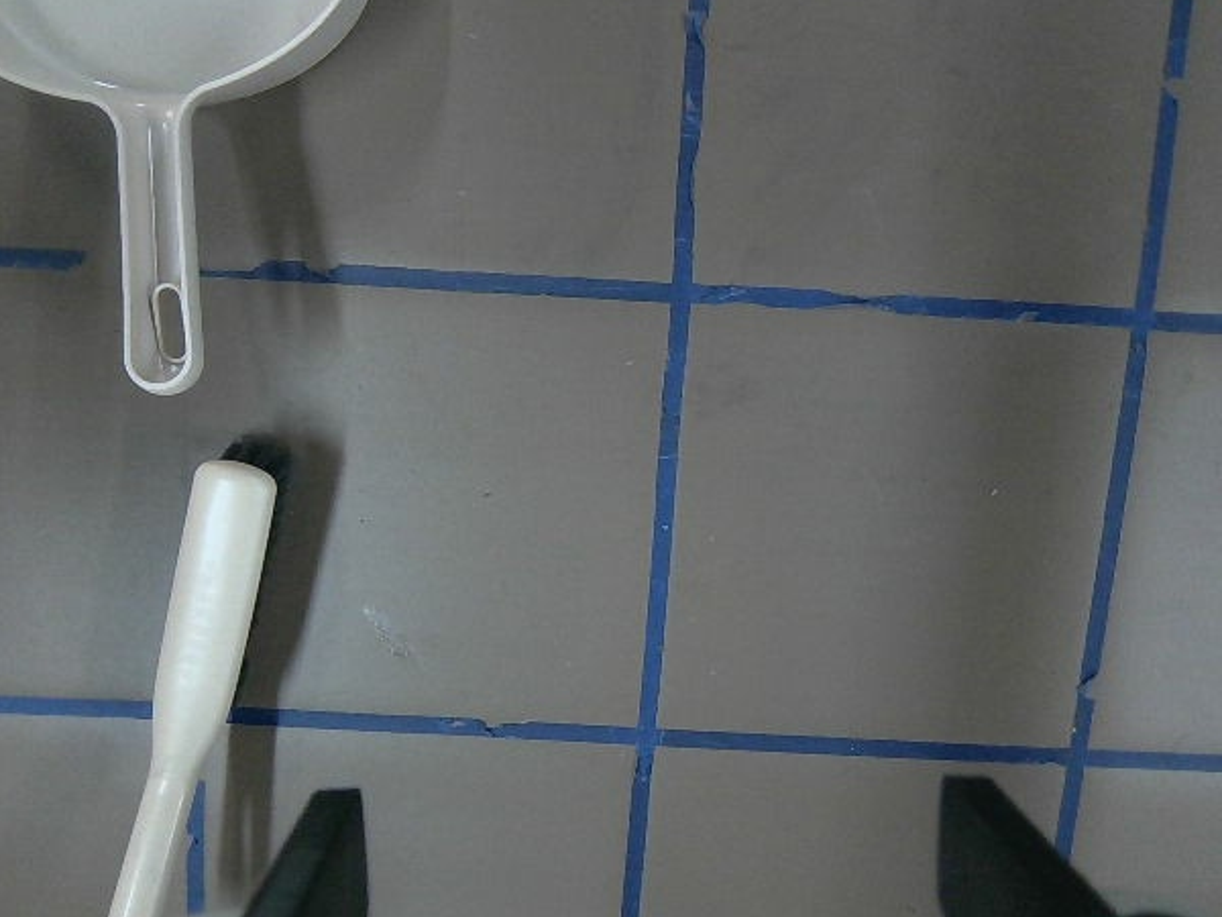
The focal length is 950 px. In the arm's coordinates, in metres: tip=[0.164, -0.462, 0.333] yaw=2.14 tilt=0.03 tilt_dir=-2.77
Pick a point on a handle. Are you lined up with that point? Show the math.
Handle: pixel (155, 176)
Going straight down, the gripper lands at: (596, 516)
Offset right in the image ≈ -0.187 m
Offset up in the image ≈ 0.164 m
Image right, in the arm's axes = (cos(yaw), sin(yaw)) = (cos(2.14), sin(2.14)) = (-0.539, 0.842)
Image up, in the arm's axes = (-sin(yaw), cos(yaw)) = (-0.842, -0.539)
Move = offset right × image right + offset up × image up = -0.187 × (-0.539, 0.842) + 0.164 × (-0.842, -0.539) = (-0.037, -0.246) m
Goal = tip + move = (0.164, -0.462) + (-0.037, -0.246) = (0.127, -0.708) m
Distance to move = √((-0.037)² + (-0.246)²) = 0.249 m
Lined up (within 0.02 m)? 0.249 ≥ 0.02, so no
